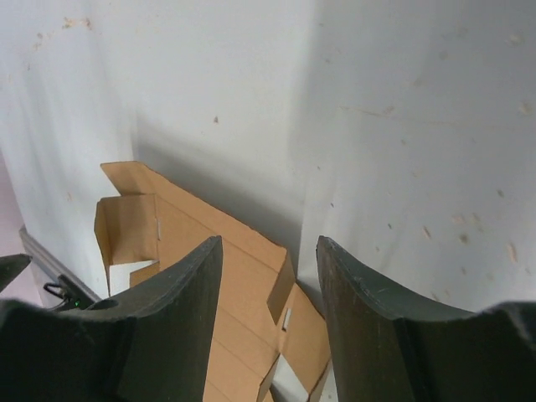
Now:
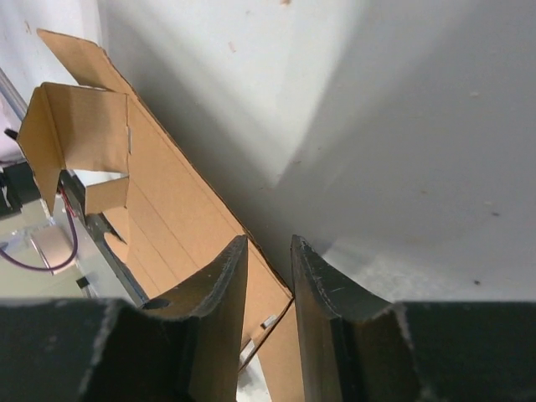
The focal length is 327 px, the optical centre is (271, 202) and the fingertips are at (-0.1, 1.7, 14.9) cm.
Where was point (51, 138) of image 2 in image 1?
[105, 240]
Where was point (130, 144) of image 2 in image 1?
[158, 232]
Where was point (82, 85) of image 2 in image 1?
[124, 195]
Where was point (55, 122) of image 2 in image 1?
[105, 229]
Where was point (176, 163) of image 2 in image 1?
[196, 226]
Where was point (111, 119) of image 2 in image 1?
[144, 215]
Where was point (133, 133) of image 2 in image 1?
[160, 221]
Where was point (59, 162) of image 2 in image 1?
[109, 260]
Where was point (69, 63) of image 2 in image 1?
[117, 181]
